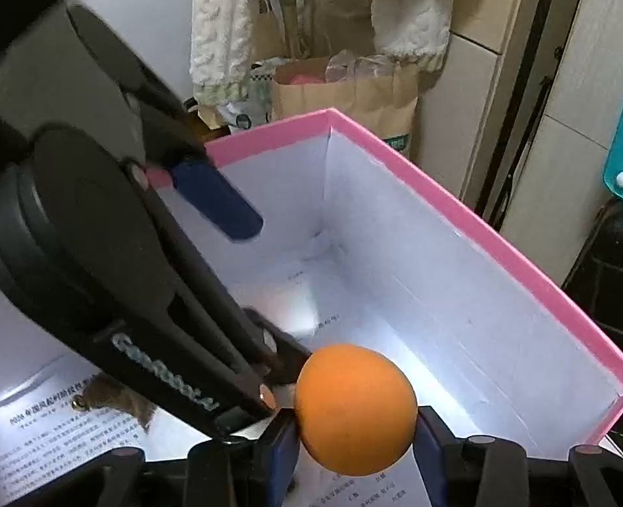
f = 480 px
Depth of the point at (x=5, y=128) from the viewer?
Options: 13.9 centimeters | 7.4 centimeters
7.4 centimeters

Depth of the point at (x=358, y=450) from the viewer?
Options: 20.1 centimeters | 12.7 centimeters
12.7 centimeters

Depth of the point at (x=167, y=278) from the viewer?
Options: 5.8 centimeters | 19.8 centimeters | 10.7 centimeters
10.7 centimeters

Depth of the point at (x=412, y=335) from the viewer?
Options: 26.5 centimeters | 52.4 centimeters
26.5 centimeters

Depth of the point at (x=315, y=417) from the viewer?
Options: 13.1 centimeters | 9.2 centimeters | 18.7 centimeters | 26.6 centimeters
13.1 centimeters

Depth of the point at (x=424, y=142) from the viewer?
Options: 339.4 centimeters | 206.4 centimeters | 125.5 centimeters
125.5 centimeters

